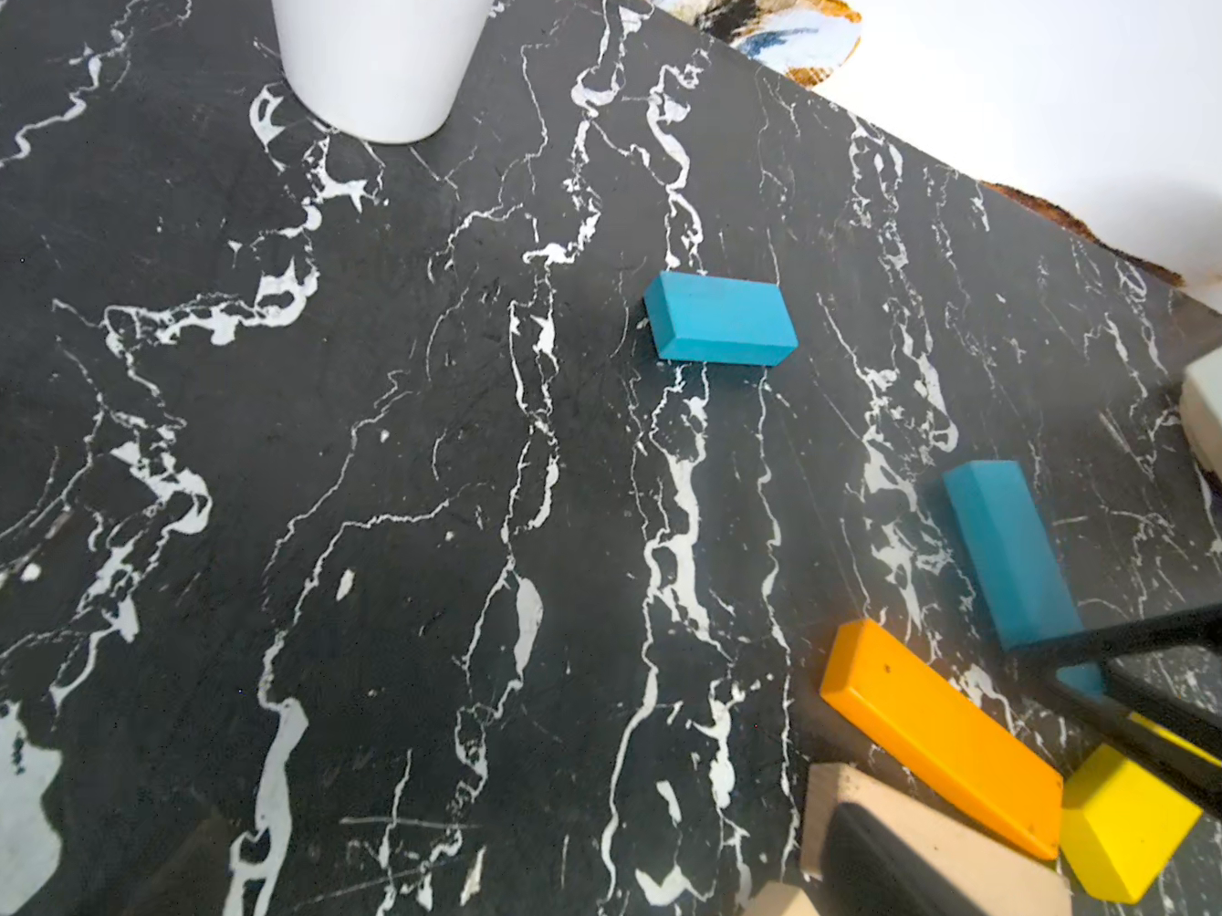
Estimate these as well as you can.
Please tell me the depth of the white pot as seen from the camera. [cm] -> 19.2cm.
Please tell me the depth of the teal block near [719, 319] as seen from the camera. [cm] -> 23.8cm.
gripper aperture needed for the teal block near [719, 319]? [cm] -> 3.2cm.
